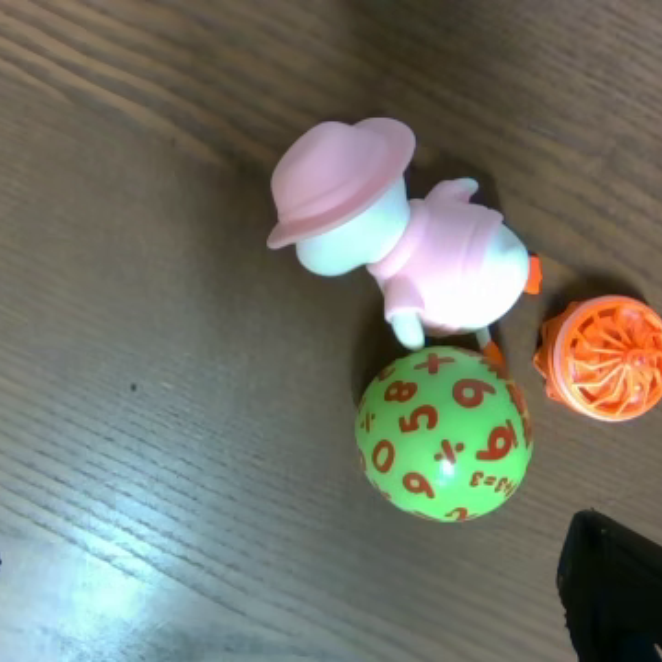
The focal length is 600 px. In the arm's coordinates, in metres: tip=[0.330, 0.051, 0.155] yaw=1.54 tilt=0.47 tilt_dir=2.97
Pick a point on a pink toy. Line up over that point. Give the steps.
Pink toy: pixel (453, 269)
Going straight down, the gripper lands at: (237, 412)
Error right in the picture ≈ 0.079 m
Error up in the picture ≈ 0.058 m
Picture right, in the arm's axes = (cos(yaw), sin(yaw)) = (cos(1.54), sin(1.54)) = (0.031, 1.000)
Picture up, in the arm's axes = (-sin(yaw), cos(yaw)) = (-1.000, 0.031)
Move = error right × picture right + error up × picture up = 0.079 × (0.031, 1.000) + 0.058 × (-1.000, 0.031) = (-0.056, 0.081) m
Goal = tip + move = (0.330, 0.051) + (-0.056, 0.081) = (0.274, 0.132) m
Length of the move = √((-0.056)² + 0.081²) = 0.098 m
Lined up to begin with (within 0.02 m)? 0.098 ≥ 0.02, so no
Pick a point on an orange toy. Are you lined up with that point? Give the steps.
Orange toy: pixel (604, 359)
Going straight down, the gripper lands at: (237, 412)
Error right in the picture ≈ 0.149 m
Error up in the picture ≈ 0.025 m
Picture right, in the arm's axes = (cos(yaw), sin(yaw)) = (cos(1.54), sin(1.54)) = (0.031, 1.000)
Picture up, in the arm's axes = (-sin(yaw), cos(yaw)) = (-1.000, 0.031)
Move = error right × picture right + error up × picture up = 0.149 × (0.031, 1.000) + 0.025 × (-1.000, 0.031) = (-0.020, 0.150) m
Goal = tip + move = (0.330, 0.051) + (-0.020, 0.150) = (0.310, 0.201) m
Length of the move = √((-0.020)² + 0.150²) = 0.151 m
Lined up (within 0.02 m)? 0.151 ≥ 0.02, so no
